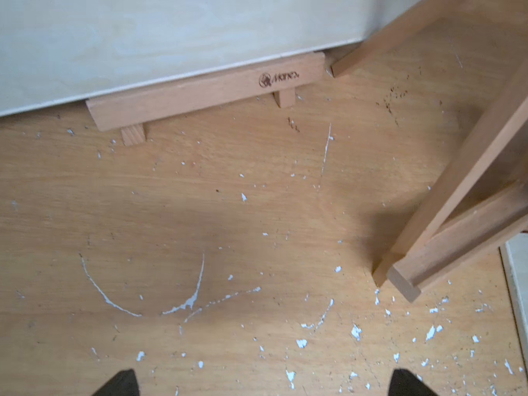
With the gripper as reference, the back easel at [434, 246] sits to the right.
Moving straight along its axis, the tool tip reaches the level of the back easel at [434, 246] after 128 millimeters.
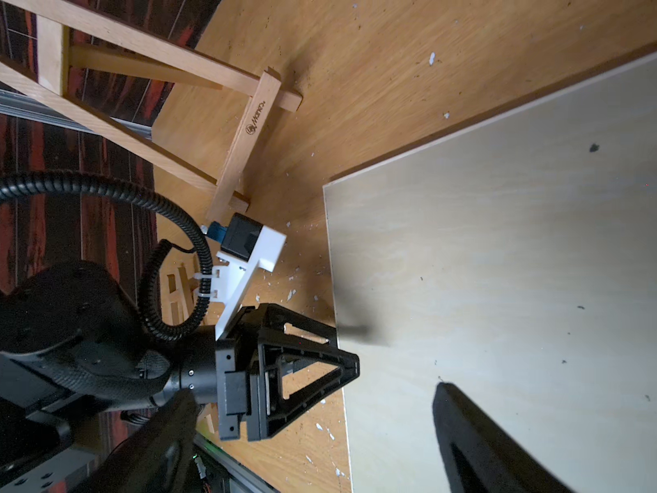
With the gripper as reference, the back easel at [175, 64] sits to the left.
Moving straight along its axis, the tool tip reaches the level of the back easel at [175, 64] after 268 millimeters.
